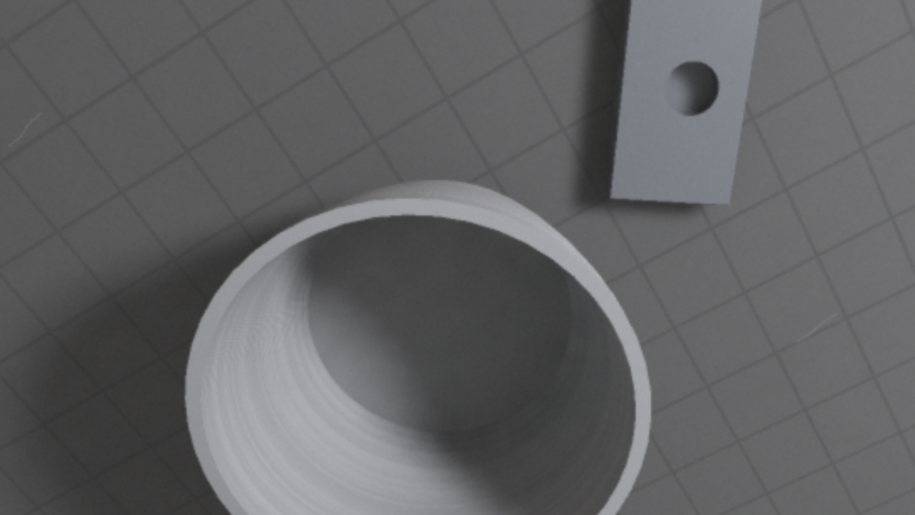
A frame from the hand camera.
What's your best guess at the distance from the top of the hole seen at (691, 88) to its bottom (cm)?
0.9 centimeters
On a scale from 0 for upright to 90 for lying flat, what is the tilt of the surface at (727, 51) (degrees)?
90°
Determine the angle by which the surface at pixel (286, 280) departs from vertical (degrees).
13°
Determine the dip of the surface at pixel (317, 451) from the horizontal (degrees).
78°
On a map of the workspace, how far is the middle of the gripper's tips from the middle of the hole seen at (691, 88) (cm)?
7.5 centimeters
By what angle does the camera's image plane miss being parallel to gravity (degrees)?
69°
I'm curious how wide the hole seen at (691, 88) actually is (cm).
1.9 centimeters
